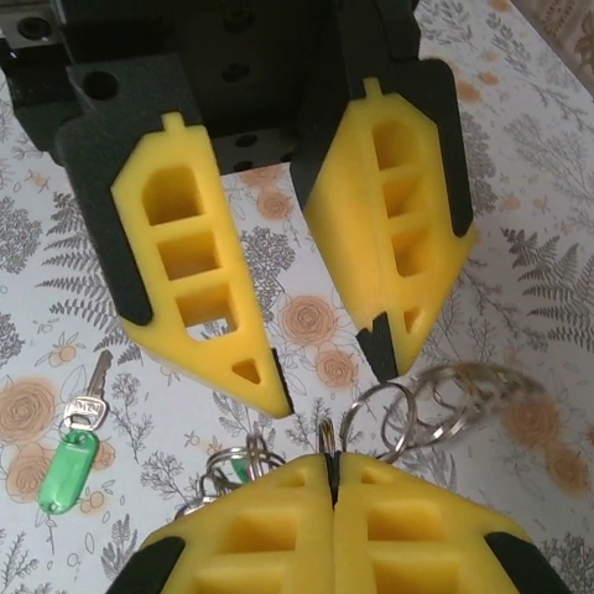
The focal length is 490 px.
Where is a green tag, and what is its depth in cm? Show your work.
Pixel: (63, 483)
Edges: (51, 465), (85, 479)
Span in pixels = √((85 − 51)² + (479 − 465)²) = 37 px
Real span ≈ 2.2 cm
Depth = focal length × real span / span in pixels = 490 × 2.2 / 37 = 29.1 cm
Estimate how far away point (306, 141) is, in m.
0.13
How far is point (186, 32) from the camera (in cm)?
9.5
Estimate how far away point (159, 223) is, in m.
0.10
